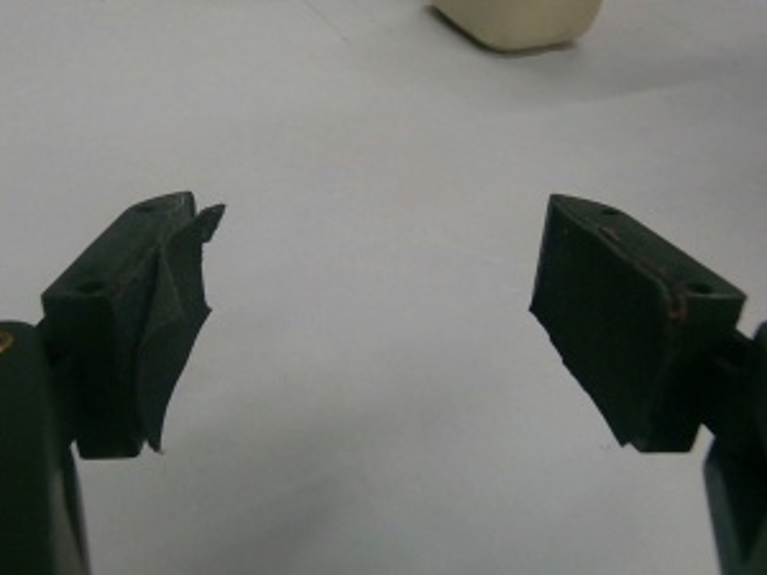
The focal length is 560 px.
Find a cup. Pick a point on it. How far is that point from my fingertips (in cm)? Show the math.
Where the fingertips would meet: at (367, 244), depth: about 10.8 cm
Cup: at (525, 1), depth: about 28.1 cm
Ahead = object depth - fingertip depth = 28.1 - 10.8 = 17.3 cm
Right of the fingertips: about 8.8 cm
Down from the fingertips: about -13.2 cm
Total distance = sqrt(ahead^2 + right^2 + down^2) = sqrt(17.3^2 + 8.8^2 + (-13.2)^2) = 23.5 cm
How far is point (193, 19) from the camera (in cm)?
29.3
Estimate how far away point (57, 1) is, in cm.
28.7
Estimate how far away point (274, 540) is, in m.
0.124
